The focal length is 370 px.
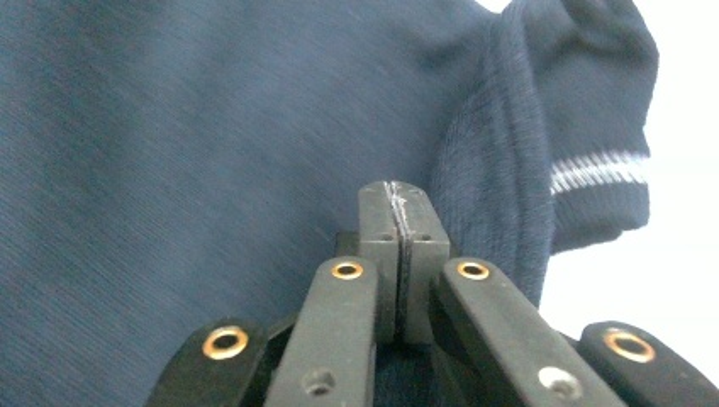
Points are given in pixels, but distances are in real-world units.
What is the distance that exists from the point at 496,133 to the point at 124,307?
13.8 cm

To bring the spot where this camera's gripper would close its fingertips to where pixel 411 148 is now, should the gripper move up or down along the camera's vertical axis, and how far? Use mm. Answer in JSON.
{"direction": "up", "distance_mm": 30}

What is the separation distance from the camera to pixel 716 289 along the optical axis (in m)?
0.154

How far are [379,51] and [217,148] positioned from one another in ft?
0.283

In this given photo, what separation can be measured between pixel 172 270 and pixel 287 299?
0.043 metres

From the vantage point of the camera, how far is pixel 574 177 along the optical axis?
13.0 centimetres

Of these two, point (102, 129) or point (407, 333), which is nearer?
point (407, 333)

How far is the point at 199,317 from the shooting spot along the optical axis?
0.114 meters

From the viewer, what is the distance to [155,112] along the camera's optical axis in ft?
0.480

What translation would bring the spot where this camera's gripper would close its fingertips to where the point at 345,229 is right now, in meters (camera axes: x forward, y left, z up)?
(0.018, 0.014, -0.003)

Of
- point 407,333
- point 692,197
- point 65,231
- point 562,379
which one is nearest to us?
point 562,379

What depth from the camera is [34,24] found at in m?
0.140

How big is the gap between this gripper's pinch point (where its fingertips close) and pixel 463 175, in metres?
0.038

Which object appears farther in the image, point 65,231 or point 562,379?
point 65,231

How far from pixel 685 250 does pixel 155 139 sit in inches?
9.03

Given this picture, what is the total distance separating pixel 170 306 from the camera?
120mm

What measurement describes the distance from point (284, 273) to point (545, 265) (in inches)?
3.13

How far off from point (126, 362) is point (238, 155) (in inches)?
3.11

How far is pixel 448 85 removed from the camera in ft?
0.566

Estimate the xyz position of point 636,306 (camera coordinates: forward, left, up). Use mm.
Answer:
(141, -107, -40)

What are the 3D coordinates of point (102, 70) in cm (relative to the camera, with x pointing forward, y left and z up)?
(14.8, 10.4, 5.4)

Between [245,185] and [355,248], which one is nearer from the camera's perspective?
[355,248]

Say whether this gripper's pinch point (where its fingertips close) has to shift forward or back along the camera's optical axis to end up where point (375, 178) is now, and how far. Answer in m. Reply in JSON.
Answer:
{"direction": "forward", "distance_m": 0.034}

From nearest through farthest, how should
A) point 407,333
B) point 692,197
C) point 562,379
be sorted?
point 562,379 → point 407,333 → point 692,197

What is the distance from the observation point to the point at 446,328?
0.074m

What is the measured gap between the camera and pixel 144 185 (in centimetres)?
13.6

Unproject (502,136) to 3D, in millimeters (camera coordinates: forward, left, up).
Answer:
(127, -50, 23)
